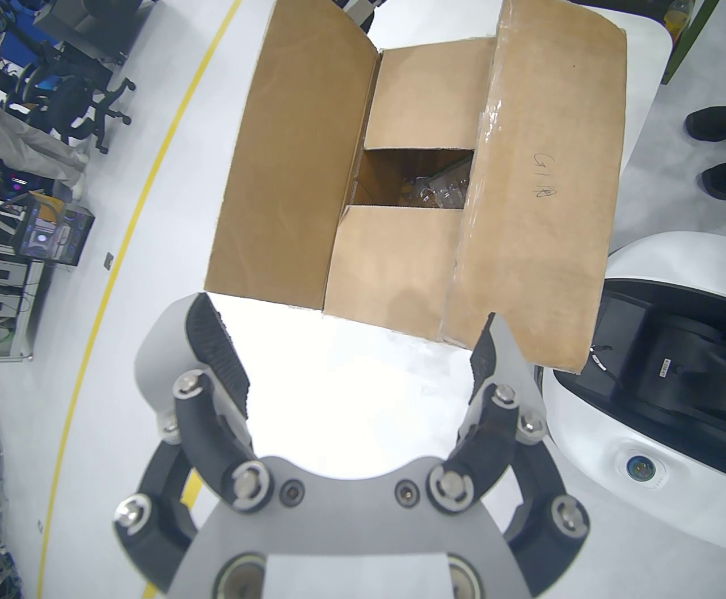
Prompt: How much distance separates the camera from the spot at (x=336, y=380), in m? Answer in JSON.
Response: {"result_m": 0.46}

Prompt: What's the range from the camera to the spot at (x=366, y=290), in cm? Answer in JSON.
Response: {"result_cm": 27}

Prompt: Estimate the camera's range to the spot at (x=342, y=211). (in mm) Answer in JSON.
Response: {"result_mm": 291}

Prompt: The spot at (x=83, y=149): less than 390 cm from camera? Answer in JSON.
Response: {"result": true}

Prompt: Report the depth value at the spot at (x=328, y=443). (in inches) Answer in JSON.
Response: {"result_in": 18}

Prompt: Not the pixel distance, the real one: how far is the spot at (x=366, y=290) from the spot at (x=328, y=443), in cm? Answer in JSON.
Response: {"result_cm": 32}

